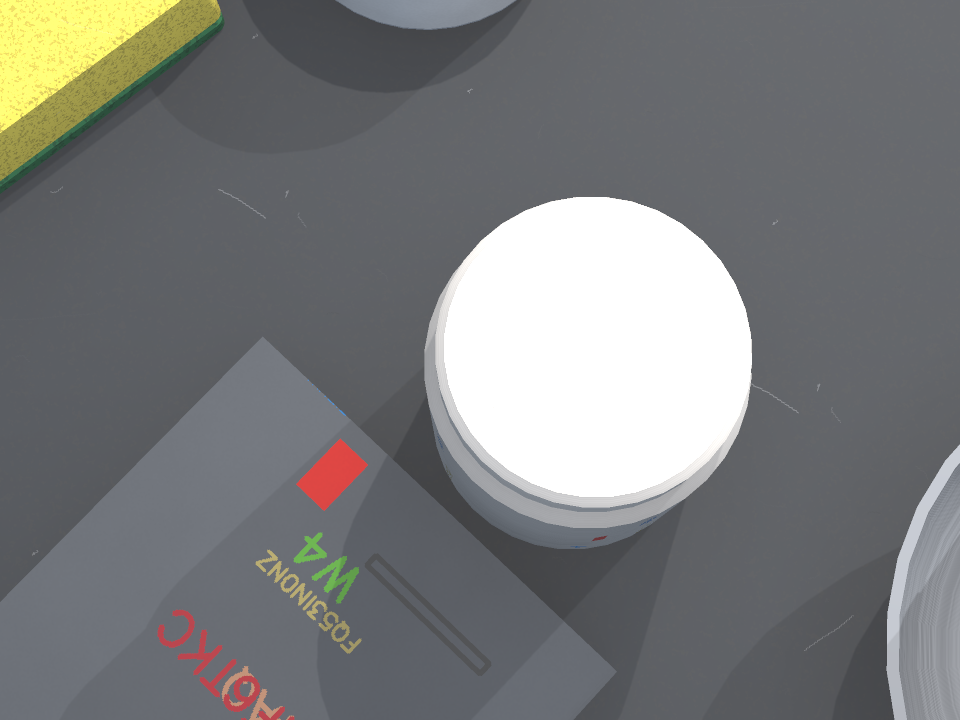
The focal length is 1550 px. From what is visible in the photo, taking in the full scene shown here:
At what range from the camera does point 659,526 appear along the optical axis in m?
0.424

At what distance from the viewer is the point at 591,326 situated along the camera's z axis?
337mm

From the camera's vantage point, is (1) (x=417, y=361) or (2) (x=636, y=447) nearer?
(2) (x=636, y=447)

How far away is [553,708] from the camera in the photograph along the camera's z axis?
0.398 metres

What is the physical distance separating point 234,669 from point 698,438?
143 millimetres

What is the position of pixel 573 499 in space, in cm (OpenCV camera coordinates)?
(2.0, 3.0, 33.1)

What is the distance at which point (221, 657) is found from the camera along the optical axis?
0.400 metres

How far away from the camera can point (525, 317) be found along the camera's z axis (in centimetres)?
33.7

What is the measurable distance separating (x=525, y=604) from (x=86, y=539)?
116 millimetres

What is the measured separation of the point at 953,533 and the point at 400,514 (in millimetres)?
144

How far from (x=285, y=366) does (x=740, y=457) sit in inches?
4.99

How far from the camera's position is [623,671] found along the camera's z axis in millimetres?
417

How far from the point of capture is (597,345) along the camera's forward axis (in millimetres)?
336

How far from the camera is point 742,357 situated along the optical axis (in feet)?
1.101

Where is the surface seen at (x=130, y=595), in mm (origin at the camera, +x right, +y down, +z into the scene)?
(-91, 61, 403)

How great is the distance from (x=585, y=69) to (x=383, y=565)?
155 mm

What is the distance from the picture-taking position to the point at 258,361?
1.359 ft

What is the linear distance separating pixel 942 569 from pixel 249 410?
0.186m

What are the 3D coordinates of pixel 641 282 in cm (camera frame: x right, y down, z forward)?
(3.5, -1.7, 33.9)
